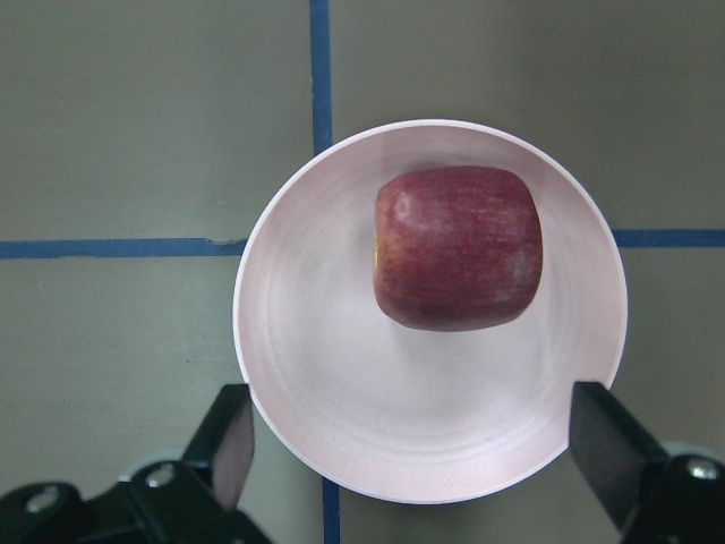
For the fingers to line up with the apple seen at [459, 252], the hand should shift 0.020m to the right.
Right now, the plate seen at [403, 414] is 0.139m from the gripper tips.
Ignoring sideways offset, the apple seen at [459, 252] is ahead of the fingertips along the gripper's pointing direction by 0.049m.
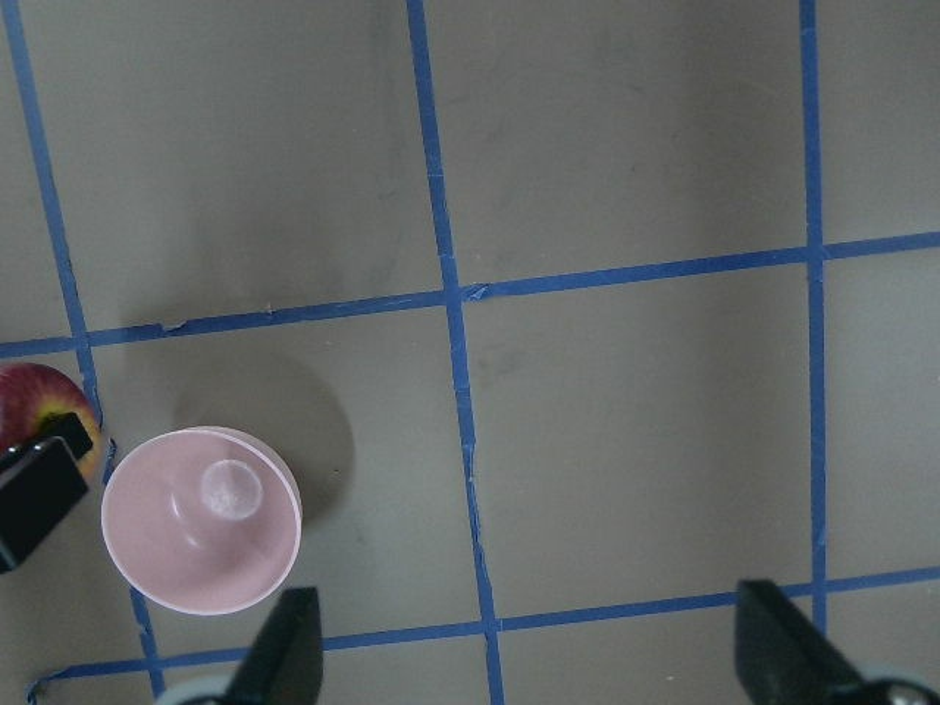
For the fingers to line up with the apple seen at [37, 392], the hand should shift 0.243m to the left.
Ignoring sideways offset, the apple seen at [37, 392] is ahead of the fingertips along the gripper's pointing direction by 0.198m.
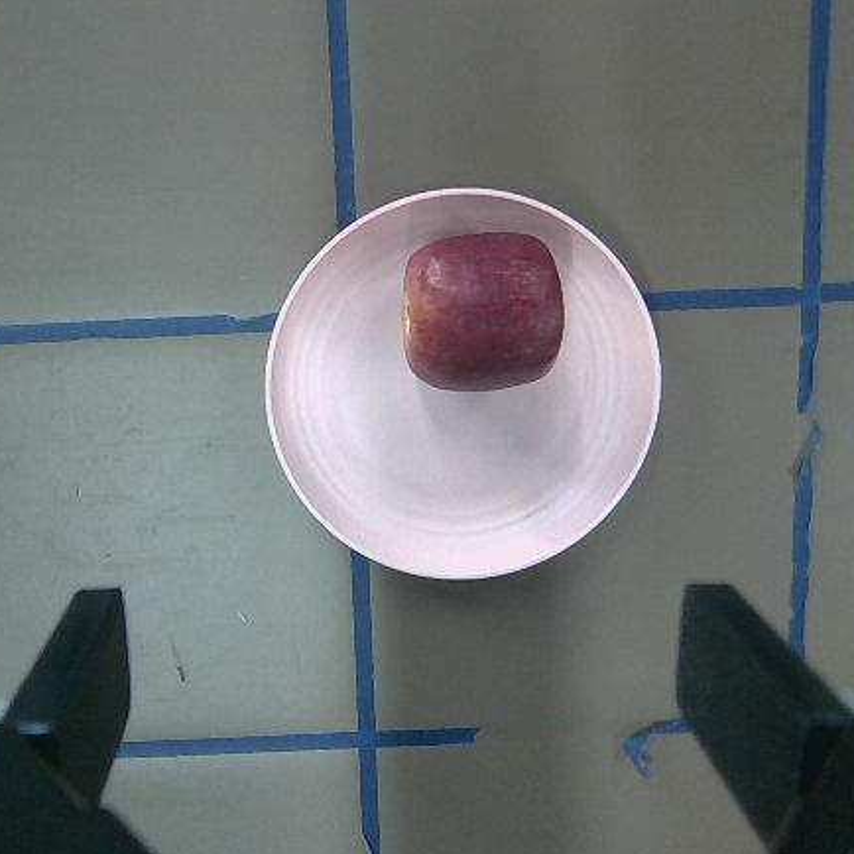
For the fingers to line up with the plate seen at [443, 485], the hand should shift 0.039m to the right.
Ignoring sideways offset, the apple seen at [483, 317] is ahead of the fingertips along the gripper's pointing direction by 0.246m.
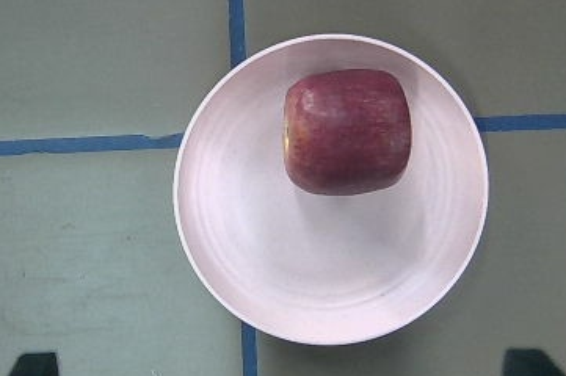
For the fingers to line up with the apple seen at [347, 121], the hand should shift 0.048m to the right.
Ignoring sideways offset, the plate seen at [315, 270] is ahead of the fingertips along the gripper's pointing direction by 0.318m.
